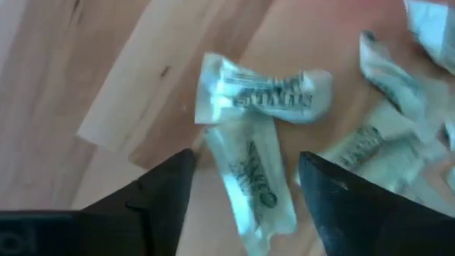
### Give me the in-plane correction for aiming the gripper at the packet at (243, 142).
left by 0.003 metres and up by 0.011 metres

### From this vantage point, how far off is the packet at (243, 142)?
0.105 metres

